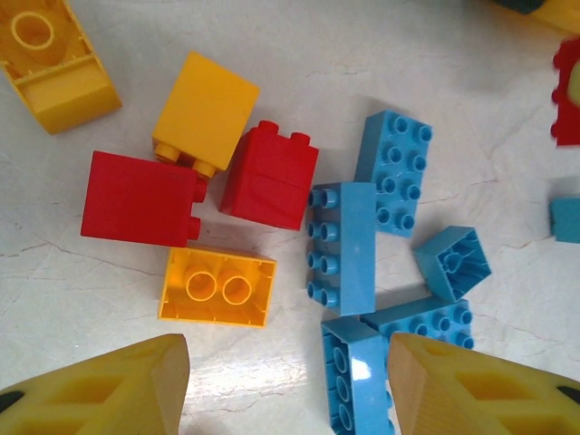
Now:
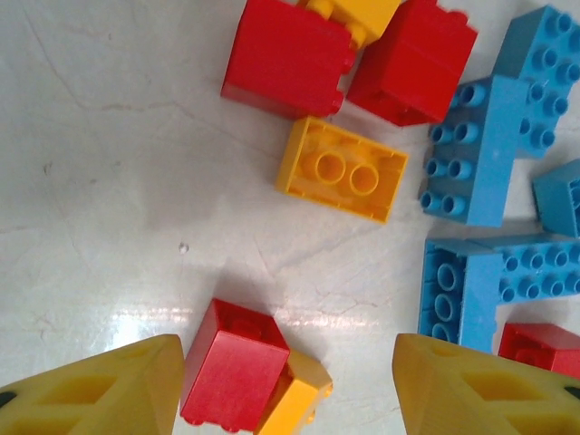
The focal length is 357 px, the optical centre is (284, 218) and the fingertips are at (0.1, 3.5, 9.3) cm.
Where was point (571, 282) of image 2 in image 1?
[460, 340]
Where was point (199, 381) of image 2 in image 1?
out of view
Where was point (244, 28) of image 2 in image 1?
[91, 186]
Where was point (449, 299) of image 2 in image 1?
[345, 381]
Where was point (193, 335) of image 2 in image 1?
out of view
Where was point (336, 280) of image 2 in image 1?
[237, 377]
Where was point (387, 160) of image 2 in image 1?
[257, 269]
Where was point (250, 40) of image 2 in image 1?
[99, 195]
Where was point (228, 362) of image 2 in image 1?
out of view
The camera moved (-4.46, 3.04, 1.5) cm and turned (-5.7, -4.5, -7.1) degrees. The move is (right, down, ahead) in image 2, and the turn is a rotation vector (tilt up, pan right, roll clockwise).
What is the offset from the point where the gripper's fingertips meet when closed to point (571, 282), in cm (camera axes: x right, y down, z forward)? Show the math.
Same point in image 1: (460, 340)
Lens distortion: small
Without the rotation = (460, 340) rotated by (5.7, 4.5, 7.1) degrees = (475, 328)
Parallax in x = 475 - 571 = -96 px
Pixels from centre = 475 - 284 = 191 px
Depth = (focal length × move right - pixels from centre × move ahead) / parallax = (357 × (-4.46) - 191 × 1.5) / (-96) = (-1592.22 - 286.5) / (-96) = -1878.72 / (-96) = 19.6 cm
Right of the camera ≈ 16.0 cm
Down from the camera ≈ 3.5 cm
From the fingertips = (right, down, depth) - fingertips = (16.0, 3.5, 19.6) - (0.1, 3.5, 9.3) = (15.9, 0.0, 10.3) cm
Between the fingers? no
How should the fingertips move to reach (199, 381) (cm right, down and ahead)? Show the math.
Same point in image 1: out of view, so can't triangulate
Depth ≈ 13.5 cm
Right of the camera = (x - centre x) × depth / focal length = (199 - 284) × 13.5 / 357 = -3.2 cm
Down from the camera = (y - centre y) × depth / focal length = (381 - 218) × 13.5 / 357 = 6.2 cm
From the fingertips = (right, down, depth) - fingertips = (-3.2, 6.2, 13.5) - (0.1, 3.5, 9.3) = (-3.3, 2.7, 4.2) cm
Between the fingers? no
